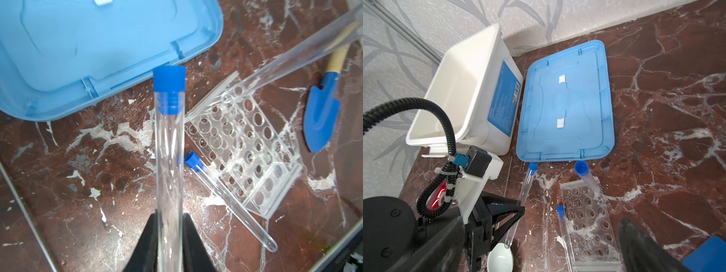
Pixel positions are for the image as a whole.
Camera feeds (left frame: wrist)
**Going by depth from the camera, is the lid near <71, 47> the nearer one relative to the rack near <247, 145>? Yes or no?**
Yes.

**Quick one: the blue-capped tube near <169, 145> nearer the lens than the spot at pixel <9, 101>? Yes or no?**
Yes.

**Looking at this photo, what's the depth of the spot at pixel <113, 145>? Use a full sentence.**
The spot at pixel <113, 145> sits 15.4 cm from the camera.

**What is the depth value of the blue trowel near <321, 118>? Use a full sentence.**
The distance from the camera to the blue trowel near <321, 118> is 25.7 cm.

